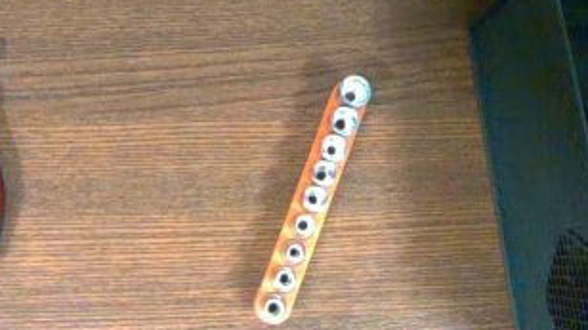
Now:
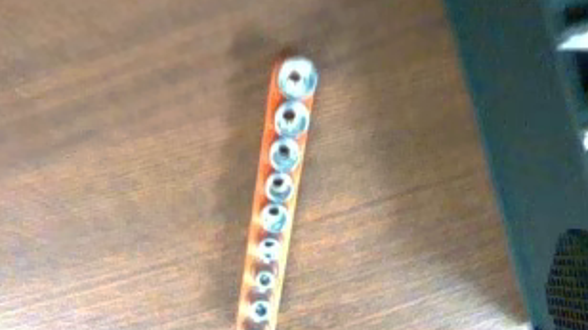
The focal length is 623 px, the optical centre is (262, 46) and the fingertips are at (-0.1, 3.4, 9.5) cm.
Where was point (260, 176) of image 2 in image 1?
[309, 163]
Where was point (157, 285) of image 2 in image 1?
[192, 251]
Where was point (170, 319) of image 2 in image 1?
[195, 287]
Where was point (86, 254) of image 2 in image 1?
[139, 207]
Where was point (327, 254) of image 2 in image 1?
[347, 262]
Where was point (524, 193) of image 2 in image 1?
[527, 219]
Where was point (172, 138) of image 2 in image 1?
[239, 128]
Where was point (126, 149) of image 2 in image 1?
[199, 128]
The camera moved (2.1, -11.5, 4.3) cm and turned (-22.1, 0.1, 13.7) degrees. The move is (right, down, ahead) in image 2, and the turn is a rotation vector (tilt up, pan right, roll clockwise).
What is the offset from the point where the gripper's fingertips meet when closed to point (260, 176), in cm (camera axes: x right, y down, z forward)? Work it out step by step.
In image 1: (309, 163)
Lens distortion: small
Corrected for the turn = (309, 163) rotated by (22.1, -0.1, -13.7) degrees = (306, -93)
Parallax in y = -93 - 176 = -269 px
Pixels from centre = -93 - 46 = -139 px
Depth = (focal length × move down - pixels from centre × move ahead) / parallax = (623 × (-11.5) - (-139) × 4.3) / (-269) = (-7164.5 - (-597.7)) / (-269) = -6566.8 / (-269) = 24.4 cm
Right of the camera = (x - centre x) × depth / focal length = (260 - 262) × 24.4 / 623 = -0.1 cm
Down from the camera = (y - centre y) × depth / focal length = (176 - 46) × 24.4 / 623 = 5.1 cm
Offset = (right, down, depth) - fingertips = (-0.1, 5.1, 24.4) - (-0.1, 3.4, 9.5) = (0.0, 1.7, 14.9) cm
Between the fingers? no
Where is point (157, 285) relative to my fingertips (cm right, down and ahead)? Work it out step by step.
In image 1: (192, 251)
Lens distortion: small
Corrected for the turn = (192, 251) rotated by (22.1, -0.1, -13.7) degrees = (215, 16)
Parallax in y = 16 - 285 = -269 px
Pixels from centre = 16 - 46 = -30 px
Depth = (focal length × move down - pixels from centre × move ahead) / parallax = (623 × (-11.5) - (-30) × 4.3) / (-269) = (-7164.5 - (-129)) / (-269) = -7035.5 / (-269) = 26.2 cm
Right of the camera = (x - centre x) × depth / focal length = (157 - 262) × 26.2 / 623 = -4.4 cm
Down from the camera = (y - centre y) × depth / focal length = (285 - 46) × 26.2 / 623 = 10.1 cm
Offset = (right, down, depth) - fingertips = (-4.4, 10.1, 26.2) - (-0.1, 3.4, 9.5) = (-4.3, 6.7, 16.7) cm
Between the fingers? no
